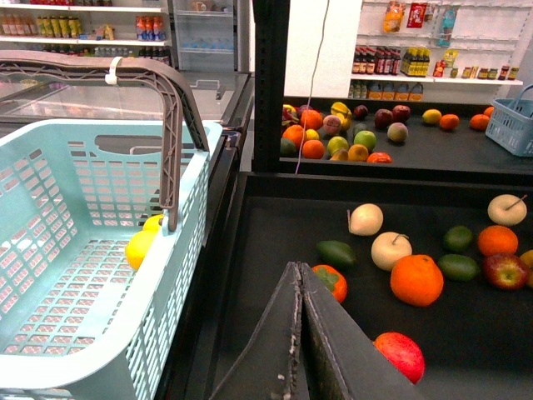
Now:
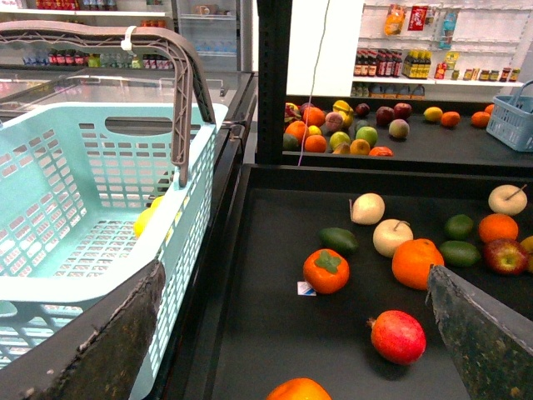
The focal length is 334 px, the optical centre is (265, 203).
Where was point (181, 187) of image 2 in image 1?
[170, 231]
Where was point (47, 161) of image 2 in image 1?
[35, 182]
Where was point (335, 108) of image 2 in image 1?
[333, 110]
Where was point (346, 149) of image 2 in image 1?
[344, 155]
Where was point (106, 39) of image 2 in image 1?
[89, 71]
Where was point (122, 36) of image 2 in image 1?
[107, 68]
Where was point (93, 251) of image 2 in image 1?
[84, 274]
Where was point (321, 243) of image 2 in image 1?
[318, 257]
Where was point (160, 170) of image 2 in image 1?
[152, 189]
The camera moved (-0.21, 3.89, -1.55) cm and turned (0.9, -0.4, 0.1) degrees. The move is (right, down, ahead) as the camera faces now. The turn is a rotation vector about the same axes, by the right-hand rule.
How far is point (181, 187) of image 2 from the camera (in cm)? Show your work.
Match in image 1: (170, 231)
Lens distortion: small
Corrected for the turn = (170, 231) rotated by (-0.9, 0.4, -0.1) degrees = (172, 236)
Disparity in y = 236 - 187 = 49 px
Pixels from centre = 236 - 203 = 33 px
Depth = (focal length * move down - pixels from centre * move ahead) / disparity = (334 * 3.89 - 33 * (-1.55)) / 49 = (1299.26 - (-51.15)) / 49 = 1350.41 / 49 = 27.6 cm
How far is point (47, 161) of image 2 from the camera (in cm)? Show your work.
Match in image 1: (35, 182)
Lens distortion: small
Corrected for the turn = (35, 182) rotated by (-0.9, 0.4, -0.1) degrees = (39, 188)
Disparity in y = 188 - 161 = 27 px
Pixels from centre = 188 - 203 = -15 px
Depth = (focal length * move down - pixels from centre * move ahead) / disparity = (334 * 3.89 - (-15) * (-1.55)) / 27 = (1299.26 - 23.25) / 27 = 1276.01 / 27 = 47.3 cm
